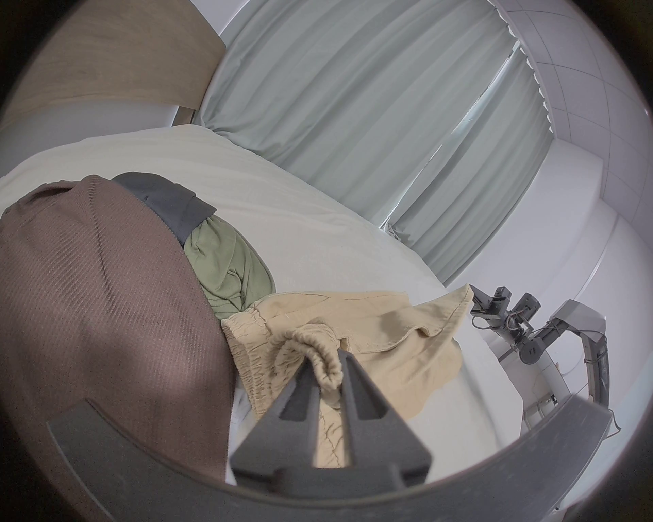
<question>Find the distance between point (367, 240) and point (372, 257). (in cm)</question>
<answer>~17.0 cm</answer>
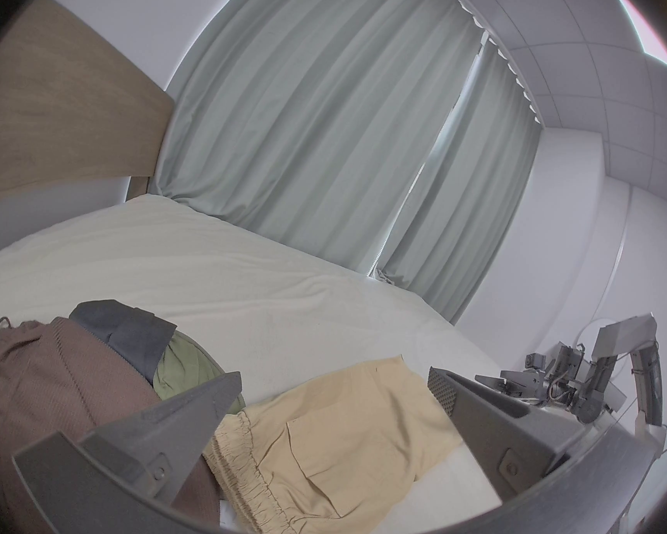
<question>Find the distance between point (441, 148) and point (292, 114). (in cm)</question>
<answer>~101.2 cm</answer>
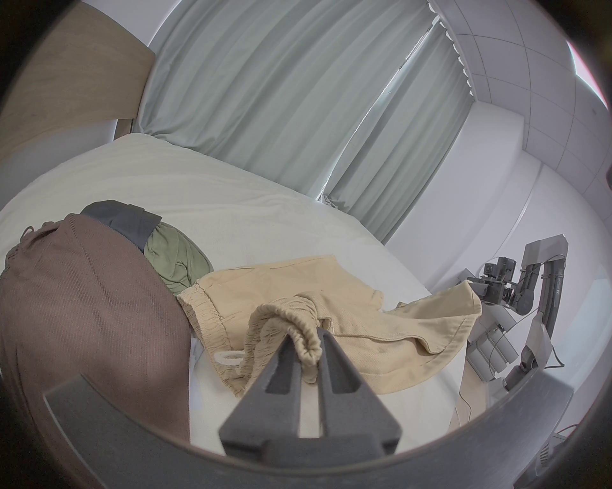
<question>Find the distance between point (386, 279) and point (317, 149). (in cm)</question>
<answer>~102.0 cm</answer>
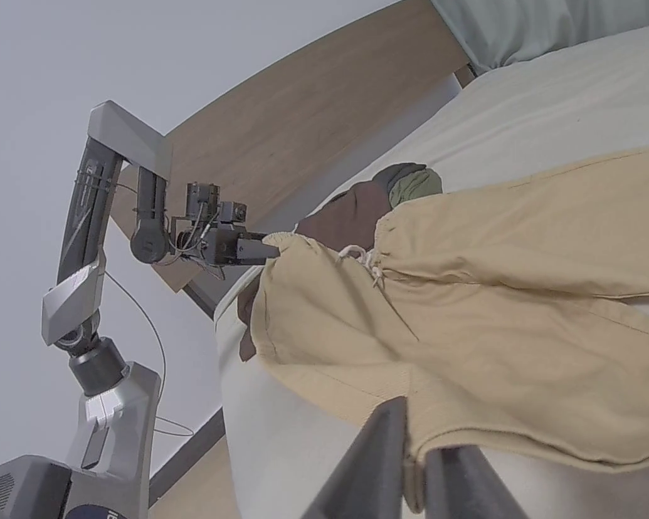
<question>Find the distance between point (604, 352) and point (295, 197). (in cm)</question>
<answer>~102.4 cm</answer>
